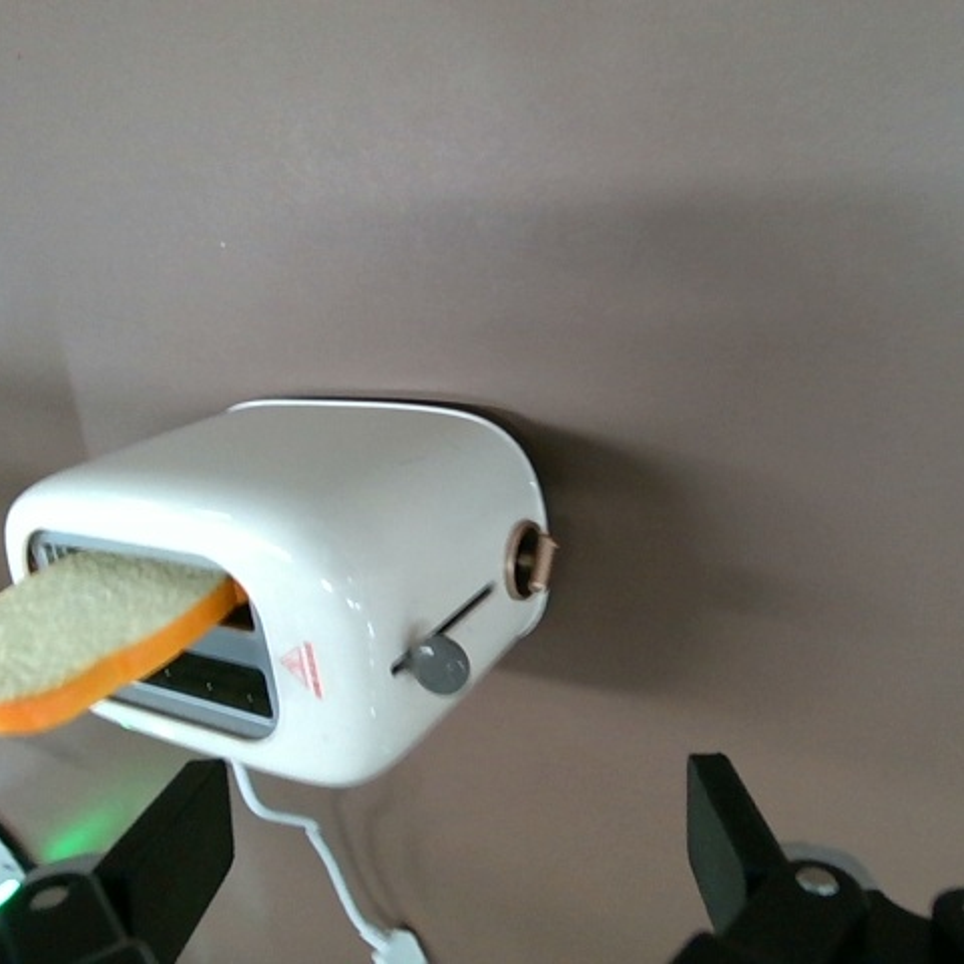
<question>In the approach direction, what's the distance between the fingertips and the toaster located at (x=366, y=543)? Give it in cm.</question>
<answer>Approx. 14.1 cm.</answer>
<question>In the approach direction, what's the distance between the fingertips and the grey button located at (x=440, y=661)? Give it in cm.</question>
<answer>Approx. 13.1 cm.</answer>
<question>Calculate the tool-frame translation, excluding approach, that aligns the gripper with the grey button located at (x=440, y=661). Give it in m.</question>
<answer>The gripper should go 0.019 m left and 0.030 m down.</answer>
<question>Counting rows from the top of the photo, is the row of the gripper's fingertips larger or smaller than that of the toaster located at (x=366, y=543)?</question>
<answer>The row number is larger for the gripper's fingertips.</answer>
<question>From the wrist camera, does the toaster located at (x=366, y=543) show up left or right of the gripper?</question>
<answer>Left, that's it.</answer>
